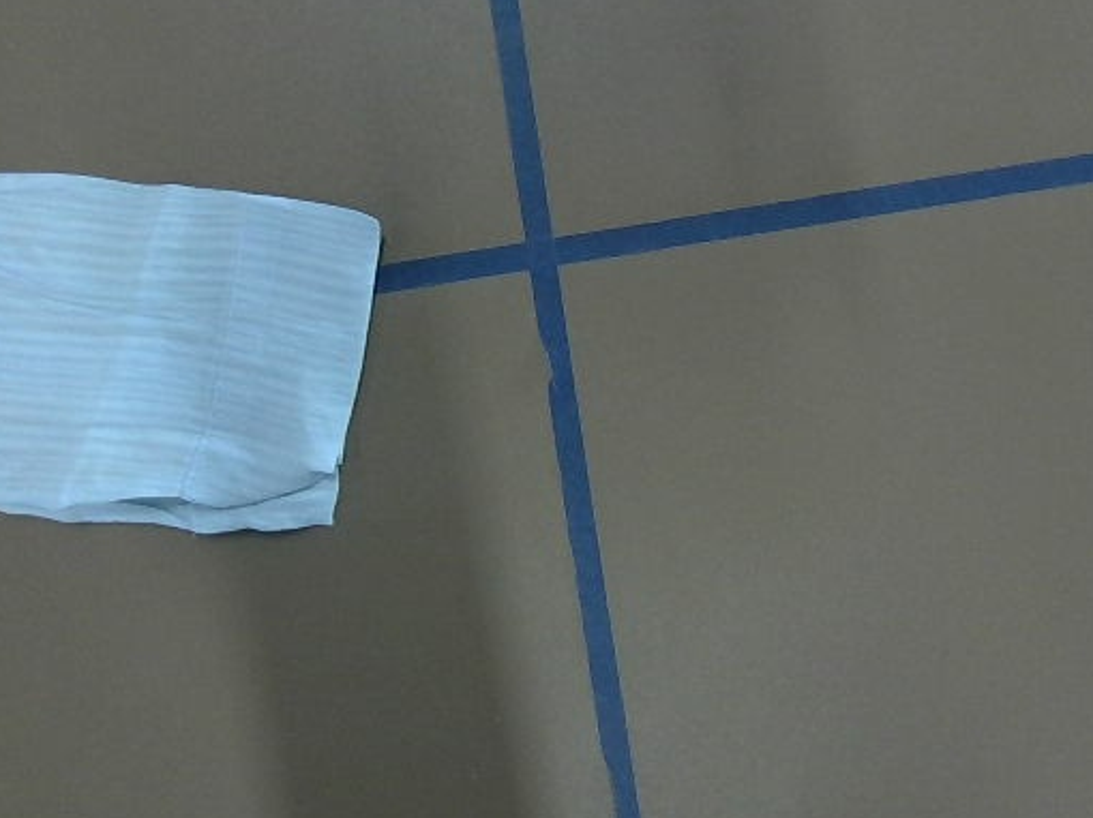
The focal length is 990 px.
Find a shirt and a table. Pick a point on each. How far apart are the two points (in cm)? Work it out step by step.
Shirt: at (112, 352), depth ~ 35.2 cm
Table: at (245, 694), depth ~ 35.6 cm
Offset across the image ~ 13.1 cm
Depth offset = 35.6 - 35.2 = 0.4 cm
Total distance = sqrt(offset across the image**2 + depth offset**2) = sqrt(13.1**2 + 0.4**2) = 13.1 cm
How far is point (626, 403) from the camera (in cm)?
35.2
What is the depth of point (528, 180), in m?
0.351
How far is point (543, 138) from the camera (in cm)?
35.1
